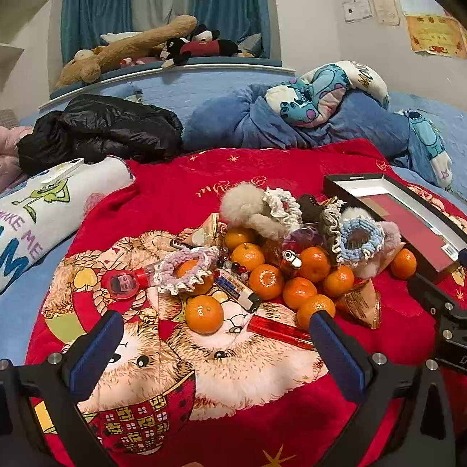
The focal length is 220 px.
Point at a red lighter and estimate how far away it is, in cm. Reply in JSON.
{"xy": [278, 332], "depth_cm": 18.8}
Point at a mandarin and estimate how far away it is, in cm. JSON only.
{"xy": [203, 314], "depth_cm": 19.4}
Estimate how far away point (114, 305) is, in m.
0.220
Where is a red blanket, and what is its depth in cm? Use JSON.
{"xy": [179, 186], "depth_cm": 49.5}
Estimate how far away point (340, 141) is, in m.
0.647
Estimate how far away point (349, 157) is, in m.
0.568
